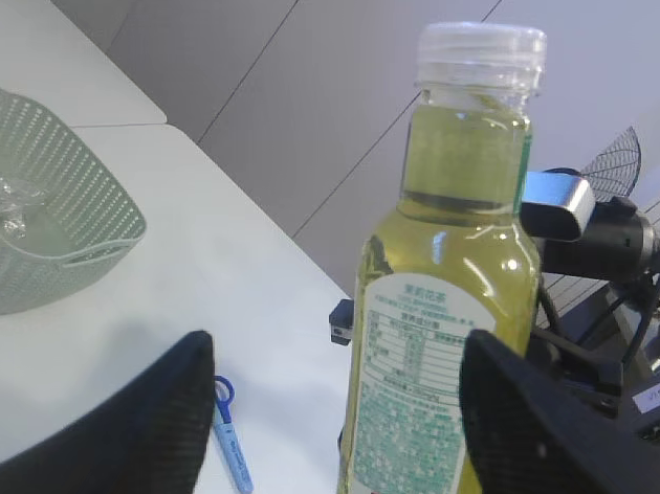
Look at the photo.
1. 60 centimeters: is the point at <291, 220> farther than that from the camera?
yes
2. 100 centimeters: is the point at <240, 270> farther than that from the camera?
no
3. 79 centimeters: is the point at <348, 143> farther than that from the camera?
yes
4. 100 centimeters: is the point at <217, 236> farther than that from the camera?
no
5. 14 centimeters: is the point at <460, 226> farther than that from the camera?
yes
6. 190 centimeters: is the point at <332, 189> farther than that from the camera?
no
